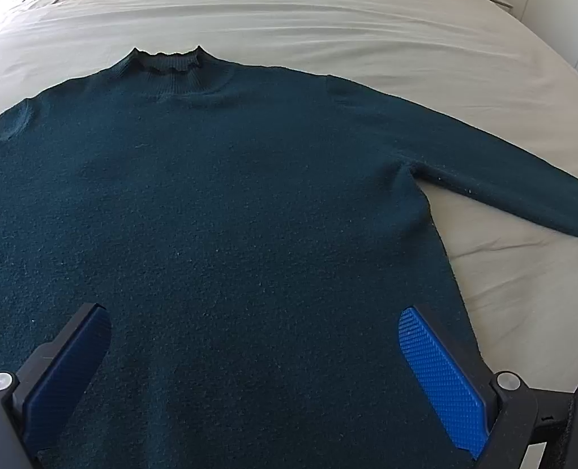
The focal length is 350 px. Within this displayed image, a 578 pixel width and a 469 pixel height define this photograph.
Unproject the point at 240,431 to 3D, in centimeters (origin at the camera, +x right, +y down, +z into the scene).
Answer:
(-2.9, 13.2, 20.6)

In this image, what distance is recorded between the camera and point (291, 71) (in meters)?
0.470

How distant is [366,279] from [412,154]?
183 millimetres

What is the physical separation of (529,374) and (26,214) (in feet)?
1.615

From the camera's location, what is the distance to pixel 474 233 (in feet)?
1.077

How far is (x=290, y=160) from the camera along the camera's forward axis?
0.354m

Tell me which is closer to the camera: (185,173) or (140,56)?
(185,173)

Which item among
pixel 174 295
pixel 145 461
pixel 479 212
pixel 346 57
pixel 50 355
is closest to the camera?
pixel 50 355

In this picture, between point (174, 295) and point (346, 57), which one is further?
point (346, 57)

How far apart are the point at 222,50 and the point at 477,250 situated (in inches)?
18.74

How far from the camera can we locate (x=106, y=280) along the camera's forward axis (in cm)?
25.5

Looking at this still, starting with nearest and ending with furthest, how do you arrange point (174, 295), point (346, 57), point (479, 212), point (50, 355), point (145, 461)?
1. point (50, 355)
2. point (145, 461)
3. point (174, 295)
4. point (479, 212)
5. point (346, 57)

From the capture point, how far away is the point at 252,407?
216 mm

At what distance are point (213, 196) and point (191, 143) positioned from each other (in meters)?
0.080

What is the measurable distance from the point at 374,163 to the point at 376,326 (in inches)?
7.17

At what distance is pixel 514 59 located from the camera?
67.0 centimetres

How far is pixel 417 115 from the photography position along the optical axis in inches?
17.29

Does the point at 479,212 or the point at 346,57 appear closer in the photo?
the point at 479,212

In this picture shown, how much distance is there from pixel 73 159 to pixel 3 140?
0.448 ft

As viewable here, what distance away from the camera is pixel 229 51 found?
50.9 centimetres

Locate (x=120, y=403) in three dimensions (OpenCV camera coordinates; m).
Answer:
(-0.112, 0.120, 0.202)

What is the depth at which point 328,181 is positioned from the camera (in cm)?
34.2

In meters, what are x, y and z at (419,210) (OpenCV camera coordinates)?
(0.129, -0.022, 0.328)
